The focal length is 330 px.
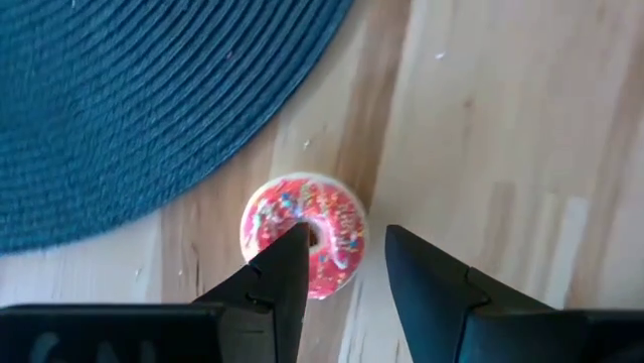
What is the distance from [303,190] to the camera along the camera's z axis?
12.1cm

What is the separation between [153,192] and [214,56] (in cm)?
6.2

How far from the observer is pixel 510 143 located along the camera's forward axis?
13.2 cm

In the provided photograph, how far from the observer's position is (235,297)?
0.201ft

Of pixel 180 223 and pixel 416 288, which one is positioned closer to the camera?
pixel 416 288

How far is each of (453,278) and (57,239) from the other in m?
0.16

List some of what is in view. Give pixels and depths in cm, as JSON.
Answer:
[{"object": "pink sprinkled mini donut", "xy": [340, 227], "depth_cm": 12.0}]

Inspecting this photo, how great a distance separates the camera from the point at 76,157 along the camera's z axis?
13.9 centimetres

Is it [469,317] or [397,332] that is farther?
[397,332]

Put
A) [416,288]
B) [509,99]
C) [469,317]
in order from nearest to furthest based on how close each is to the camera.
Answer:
[469,317] < [416,288] < [509,99]

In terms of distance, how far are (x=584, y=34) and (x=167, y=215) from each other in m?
0.19

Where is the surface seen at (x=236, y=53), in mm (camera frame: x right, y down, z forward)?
(-36, -54, 134)

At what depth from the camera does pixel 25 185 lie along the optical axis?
140mm

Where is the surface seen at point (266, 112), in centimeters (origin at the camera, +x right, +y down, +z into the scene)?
(-2.4, -3.0, 13.5)

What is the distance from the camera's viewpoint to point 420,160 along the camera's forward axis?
134 millimetres

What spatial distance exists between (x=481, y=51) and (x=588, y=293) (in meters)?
0.11

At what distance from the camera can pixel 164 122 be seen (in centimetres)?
13.7

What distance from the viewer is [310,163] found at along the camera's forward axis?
136mm
